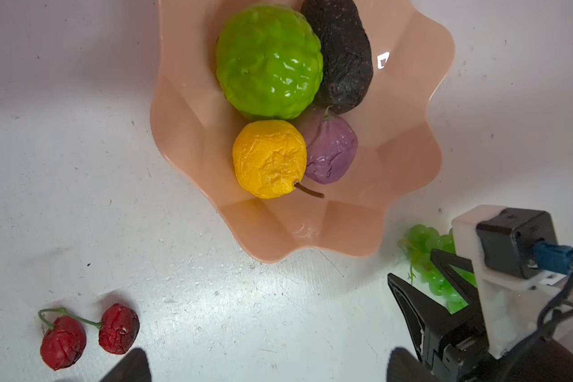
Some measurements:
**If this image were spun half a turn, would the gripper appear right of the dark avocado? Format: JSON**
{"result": "yes"}

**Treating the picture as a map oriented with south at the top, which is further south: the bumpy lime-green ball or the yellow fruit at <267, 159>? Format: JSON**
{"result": "the bumpy lime-green ball"}

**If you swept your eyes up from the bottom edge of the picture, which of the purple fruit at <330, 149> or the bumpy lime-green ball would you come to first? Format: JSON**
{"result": "the purple fruit"}

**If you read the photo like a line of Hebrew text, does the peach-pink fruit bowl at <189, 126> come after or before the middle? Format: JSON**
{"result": "after"}

